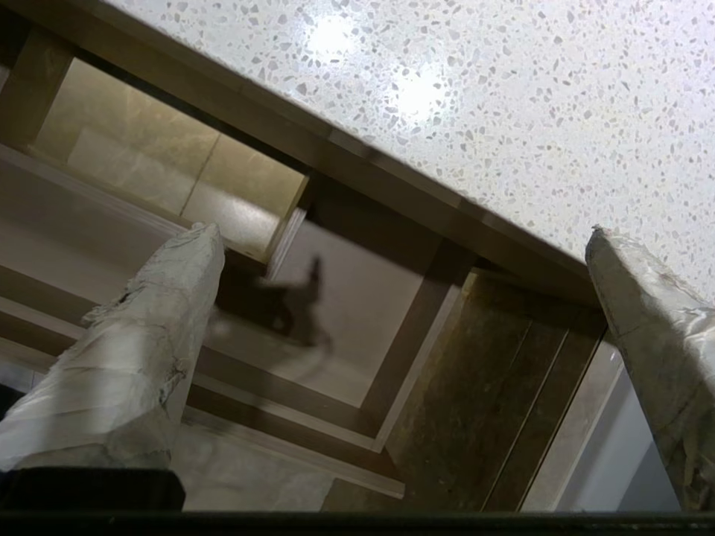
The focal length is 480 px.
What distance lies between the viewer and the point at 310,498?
3.317ft

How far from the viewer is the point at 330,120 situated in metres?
0.220

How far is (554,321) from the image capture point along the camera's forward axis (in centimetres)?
62.2

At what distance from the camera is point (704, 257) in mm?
271

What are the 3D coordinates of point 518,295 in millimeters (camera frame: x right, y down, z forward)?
(231, 38, 680)

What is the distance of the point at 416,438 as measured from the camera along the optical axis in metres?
0.750

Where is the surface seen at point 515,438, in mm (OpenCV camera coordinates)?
(202, 219, 607)

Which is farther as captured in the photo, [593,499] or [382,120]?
[593,499]

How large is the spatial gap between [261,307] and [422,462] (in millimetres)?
344

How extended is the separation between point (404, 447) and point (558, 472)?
0.843 ft

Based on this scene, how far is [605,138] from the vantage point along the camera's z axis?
250 millimetres

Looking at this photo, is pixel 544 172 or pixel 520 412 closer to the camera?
pixel 544 172

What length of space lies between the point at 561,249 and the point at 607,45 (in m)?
0.109

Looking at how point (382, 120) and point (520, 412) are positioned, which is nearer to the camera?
point (382, 120)

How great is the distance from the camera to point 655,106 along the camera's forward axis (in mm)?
255

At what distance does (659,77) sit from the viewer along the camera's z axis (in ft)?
0.831

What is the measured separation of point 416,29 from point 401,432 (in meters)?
0.639

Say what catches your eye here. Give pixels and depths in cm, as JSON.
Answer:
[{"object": "drawer", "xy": [344, 313], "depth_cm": 77.2}]
